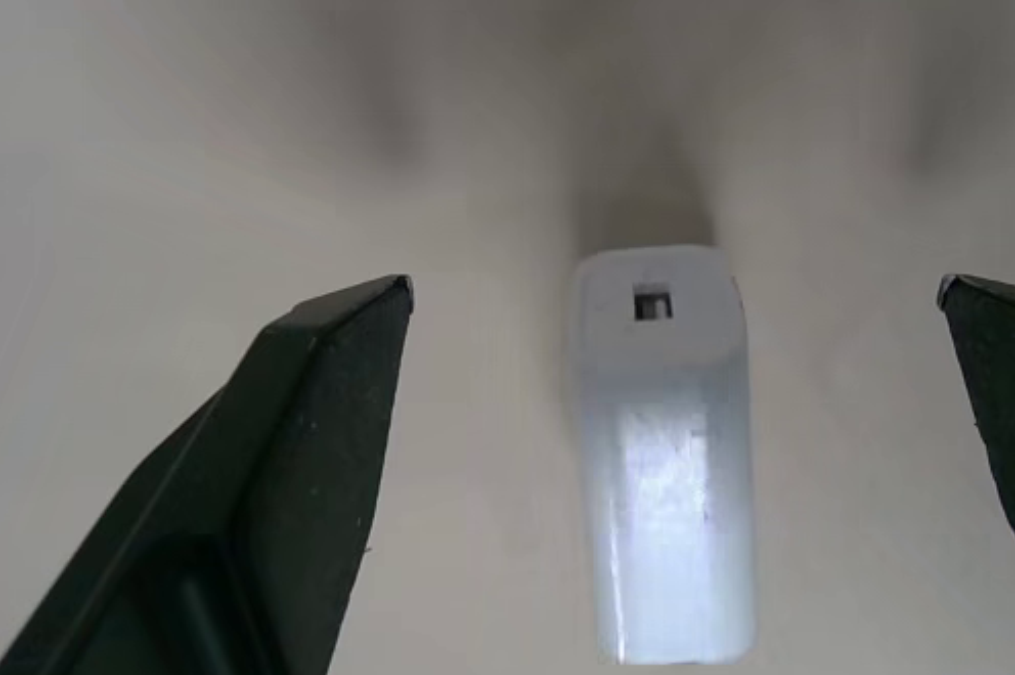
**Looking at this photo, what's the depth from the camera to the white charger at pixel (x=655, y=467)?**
around 102 mm

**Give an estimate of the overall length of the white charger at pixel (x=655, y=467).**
around 58 mm

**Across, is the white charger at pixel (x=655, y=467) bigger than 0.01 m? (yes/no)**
yes

